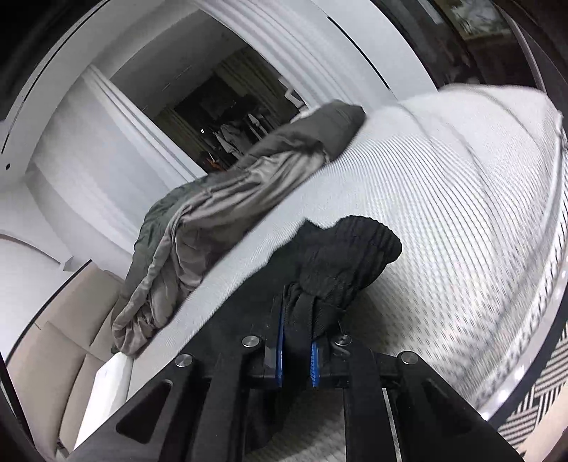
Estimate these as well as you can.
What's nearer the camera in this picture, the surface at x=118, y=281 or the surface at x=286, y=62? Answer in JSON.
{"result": "surface at x=286, y=62"}
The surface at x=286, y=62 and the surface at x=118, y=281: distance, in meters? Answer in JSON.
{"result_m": 2.63}
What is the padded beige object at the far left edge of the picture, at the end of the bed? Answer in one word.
Headboard
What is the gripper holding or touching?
The gripper is holding a piece of black cloth.
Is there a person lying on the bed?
No, nobody is lying on the bed.
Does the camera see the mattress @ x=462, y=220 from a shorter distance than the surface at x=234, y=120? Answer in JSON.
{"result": true}
